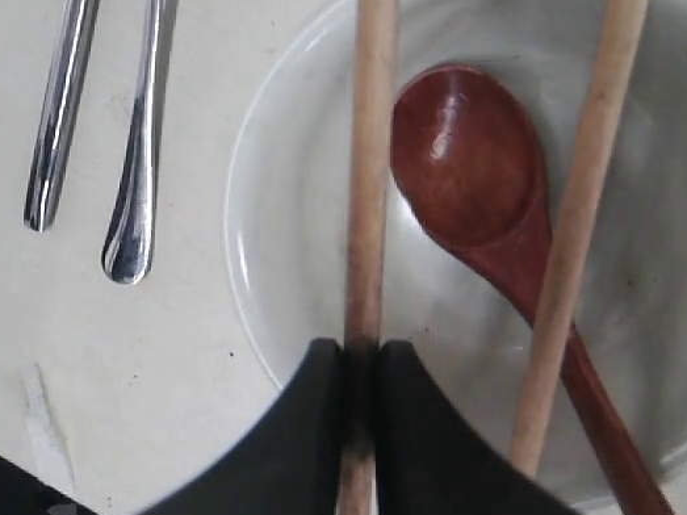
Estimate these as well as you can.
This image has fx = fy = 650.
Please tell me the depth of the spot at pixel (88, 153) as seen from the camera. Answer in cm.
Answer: 23.5 centimeters
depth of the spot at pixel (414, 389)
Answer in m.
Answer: 0.097 meters
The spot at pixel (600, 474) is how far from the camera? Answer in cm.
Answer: 15.4 centimeters
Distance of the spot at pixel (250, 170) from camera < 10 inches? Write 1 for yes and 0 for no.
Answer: 1
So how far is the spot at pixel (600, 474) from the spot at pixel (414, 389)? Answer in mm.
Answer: 81 millimeters
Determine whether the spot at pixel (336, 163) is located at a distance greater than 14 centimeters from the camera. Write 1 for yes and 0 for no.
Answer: 1
